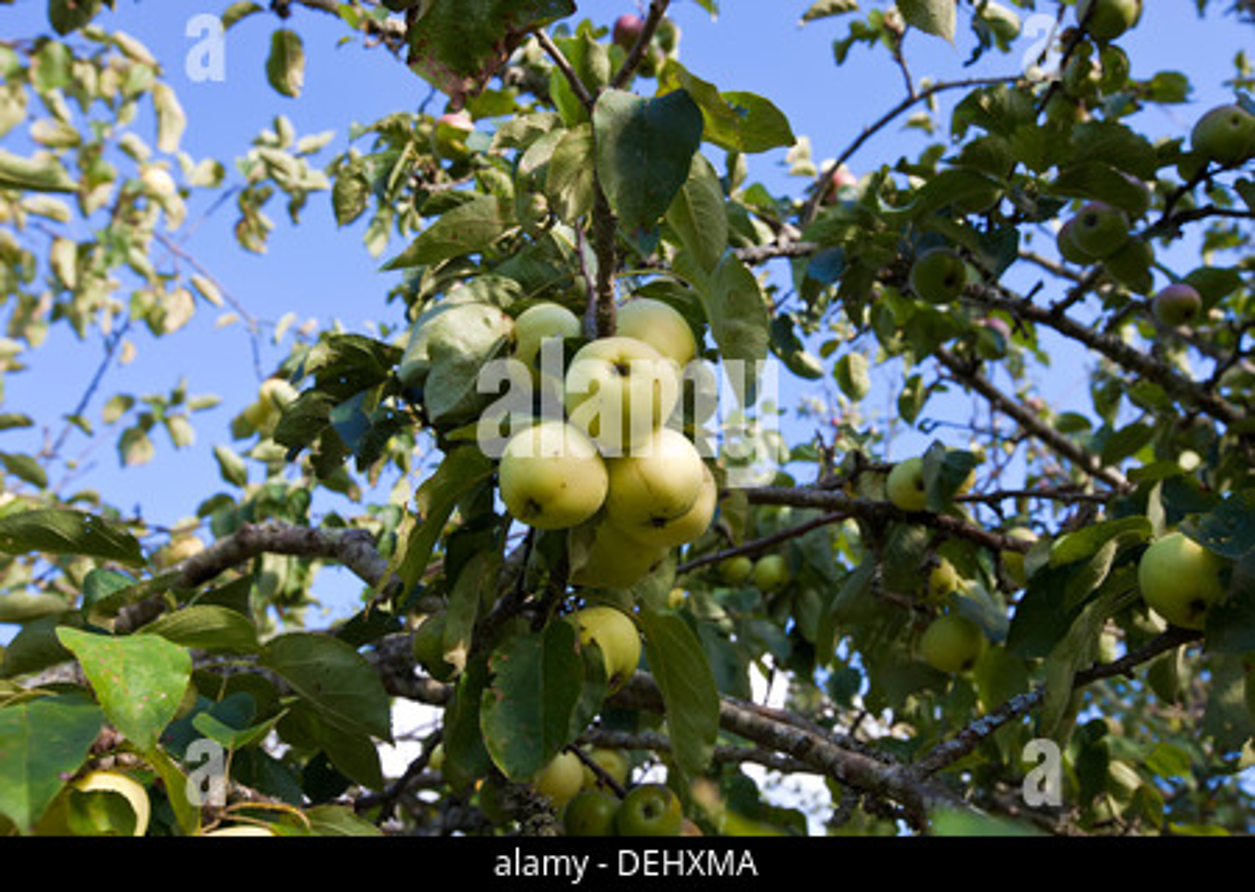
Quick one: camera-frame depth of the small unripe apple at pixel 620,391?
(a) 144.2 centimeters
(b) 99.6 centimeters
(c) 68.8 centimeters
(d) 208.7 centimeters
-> (c) 68.8 centimeters
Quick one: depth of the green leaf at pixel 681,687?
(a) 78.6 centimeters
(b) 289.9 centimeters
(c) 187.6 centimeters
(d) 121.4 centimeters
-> (a) 78.6 centimeters
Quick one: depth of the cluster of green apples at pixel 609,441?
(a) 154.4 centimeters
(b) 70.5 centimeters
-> (b) 70.5 centimeters
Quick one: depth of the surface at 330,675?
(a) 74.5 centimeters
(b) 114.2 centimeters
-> (a) 74.5 centimeters
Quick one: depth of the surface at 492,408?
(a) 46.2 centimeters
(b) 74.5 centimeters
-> (b) 74.5 centimeters
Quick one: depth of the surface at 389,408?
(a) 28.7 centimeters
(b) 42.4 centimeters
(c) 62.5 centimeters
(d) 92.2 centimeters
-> (d) 92.2 centimeters
